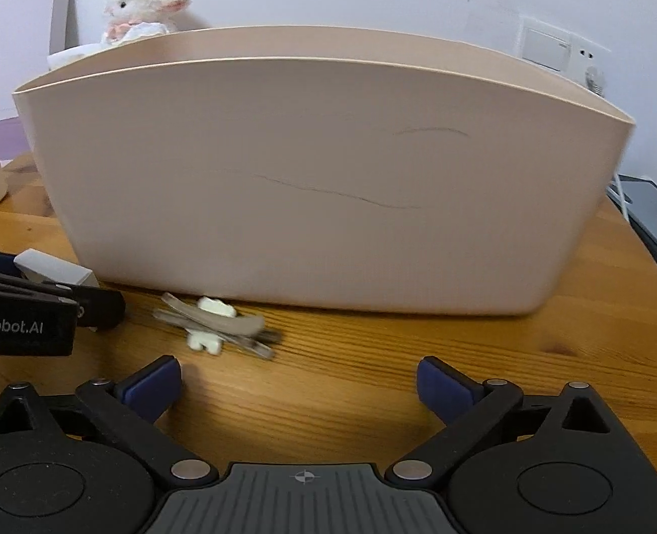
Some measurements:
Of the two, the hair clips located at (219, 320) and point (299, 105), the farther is the hair clips located at (219, 320).
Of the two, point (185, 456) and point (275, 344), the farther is point (275, 344).
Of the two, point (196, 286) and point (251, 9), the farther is point (251, 9).
